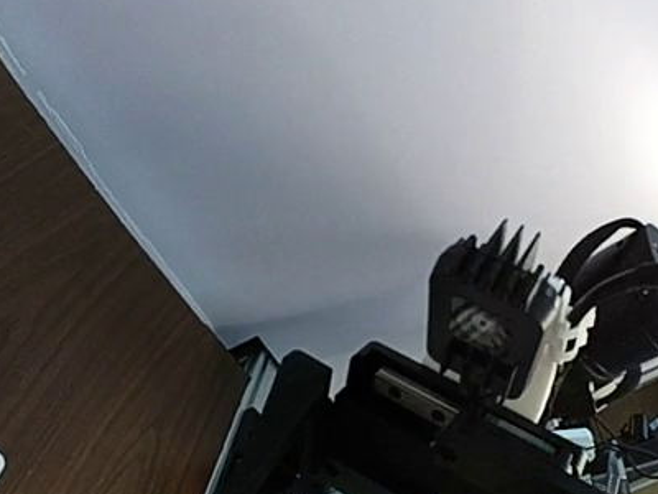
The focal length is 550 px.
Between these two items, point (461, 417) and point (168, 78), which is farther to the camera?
point (168, 78)

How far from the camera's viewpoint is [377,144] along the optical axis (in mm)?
653

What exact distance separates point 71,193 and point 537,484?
594 millimetres

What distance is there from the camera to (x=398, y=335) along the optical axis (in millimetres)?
758

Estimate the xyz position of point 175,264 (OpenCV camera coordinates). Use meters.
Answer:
(-0.215, 0.022, 0.755)

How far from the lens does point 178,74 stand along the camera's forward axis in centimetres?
64.4

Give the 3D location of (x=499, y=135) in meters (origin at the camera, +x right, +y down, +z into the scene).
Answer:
(0.200, -0.134, 0.628)

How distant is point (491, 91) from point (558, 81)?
82 mm

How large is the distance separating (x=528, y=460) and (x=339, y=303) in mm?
579

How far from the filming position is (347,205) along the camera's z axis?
0.690 meters

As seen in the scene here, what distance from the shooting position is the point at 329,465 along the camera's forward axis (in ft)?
0.738

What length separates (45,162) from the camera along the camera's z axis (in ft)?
1.931

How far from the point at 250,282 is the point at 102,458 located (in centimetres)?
34.3

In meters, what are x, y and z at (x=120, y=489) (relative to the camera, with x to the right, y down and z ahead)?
(-0.197, 0.224, 0.460)

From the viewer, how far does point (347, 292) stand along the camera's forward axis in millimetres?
741

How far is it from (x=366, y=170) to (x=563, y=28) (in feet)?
0.955

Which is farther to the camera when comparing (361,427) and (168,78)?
(168,78)

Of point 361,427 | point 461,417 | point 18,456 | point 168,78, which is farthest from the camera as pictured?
point 168,78

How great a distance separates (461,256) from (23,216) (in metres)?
0.519

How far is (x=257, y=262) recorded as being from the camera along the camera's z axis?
740 millimetres

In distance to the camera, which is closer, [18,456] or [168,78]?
[18,456]

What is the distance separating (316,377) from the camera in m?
0.202

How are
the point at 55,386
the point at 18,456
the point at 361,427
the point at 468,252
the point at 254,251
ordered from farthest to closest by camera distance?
the point at 254,251
the point at 55,386
the point at 18,456
the point at 361,427
the point at 468,252
